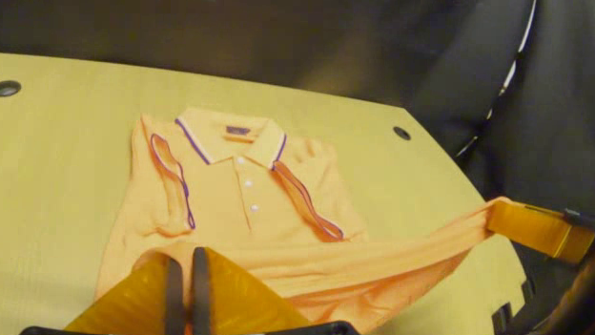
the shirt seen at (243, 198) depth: 384 mm.
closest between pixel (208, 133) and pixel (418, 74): Pixel (208, 133).
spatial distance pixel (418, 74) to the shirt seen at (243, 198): 651 mm.
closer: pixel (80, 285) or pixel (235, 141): Pixel (80, 285).
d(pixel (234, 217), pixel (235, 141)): 145 mm.
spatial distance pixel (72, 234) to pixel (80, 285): 67 mm.
